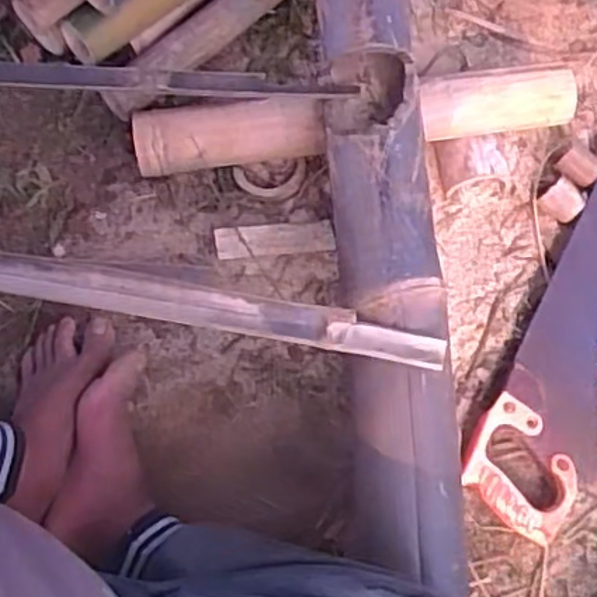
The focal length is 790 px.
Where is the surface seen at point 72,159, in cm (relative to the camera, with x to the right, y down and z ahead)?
(-26.3, -16.2, 90.6)

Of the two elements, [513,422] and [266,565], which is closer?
[266,565]

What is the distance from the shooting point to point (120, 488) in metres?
0.74

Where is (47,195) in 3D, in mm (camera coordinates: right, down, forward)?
(-288, -117, 894)

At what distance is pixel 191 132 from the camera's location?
83.6cm

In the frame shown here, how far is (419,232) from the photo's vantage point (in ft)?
2.45

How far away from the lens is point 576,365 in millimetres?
855

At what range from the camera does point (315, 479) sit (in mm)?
812

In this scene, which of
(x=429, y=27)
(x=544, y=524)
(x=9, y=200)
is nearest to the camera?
(x=544, y=524)

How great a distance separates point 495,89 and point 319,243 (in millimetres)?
257

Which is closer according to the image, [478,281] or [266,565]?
[266,565]

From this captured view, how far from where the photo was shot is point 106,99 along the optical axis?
2.979 feet

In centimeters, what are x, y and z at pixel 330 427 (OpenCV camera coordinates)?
(3.4, 13.4, 82.5)

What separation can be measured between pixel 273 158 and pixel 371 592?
50.7cm

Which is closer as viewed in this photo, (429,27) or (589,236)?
(589,236)

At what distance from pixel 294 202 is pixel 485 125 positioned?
0.23m

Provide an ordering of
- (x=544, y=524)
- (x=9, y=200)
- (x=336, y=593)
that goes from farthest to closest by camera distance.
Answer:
(x=9, y=200) → (x=544, y=524) → (x=336, y=593)

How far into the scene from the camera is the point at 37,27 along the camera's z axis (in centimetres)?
83.3

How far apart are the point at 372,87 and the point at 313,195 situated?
14.2cm

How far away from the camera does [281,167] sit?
0.91 m

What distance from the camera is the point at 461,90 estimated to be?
2.814ft

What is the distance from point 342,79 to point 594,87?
0.38 meters

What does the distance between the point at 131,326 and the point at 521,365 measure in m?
0.42
